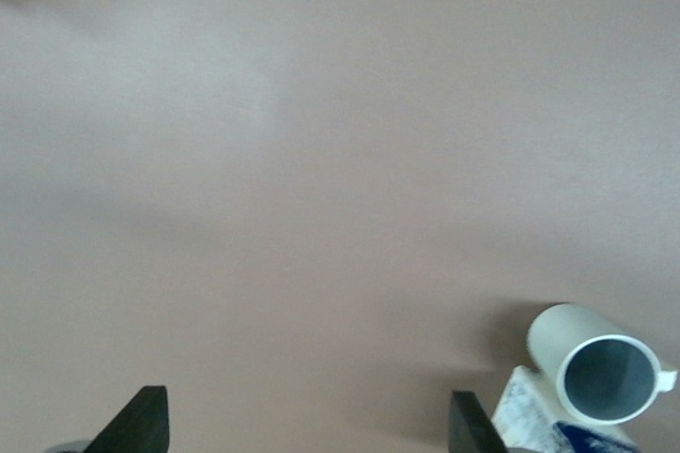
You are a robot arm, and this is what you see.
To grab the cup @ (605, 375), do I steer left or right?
right

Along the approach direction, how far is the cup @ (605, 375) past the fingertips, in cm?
28.9

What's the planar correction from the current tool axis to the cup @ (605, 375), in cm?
26.8 to the right; 9.9 down

